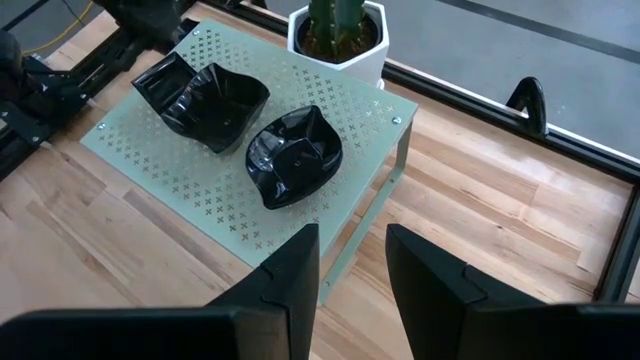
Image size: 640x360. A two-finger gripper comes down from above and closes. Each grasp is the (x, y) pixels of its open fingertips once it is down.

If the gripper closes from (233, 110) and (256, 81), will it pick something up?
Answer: Yes

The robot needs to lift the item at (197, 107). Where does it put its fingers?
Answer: [[233, 108], [272, 131]]

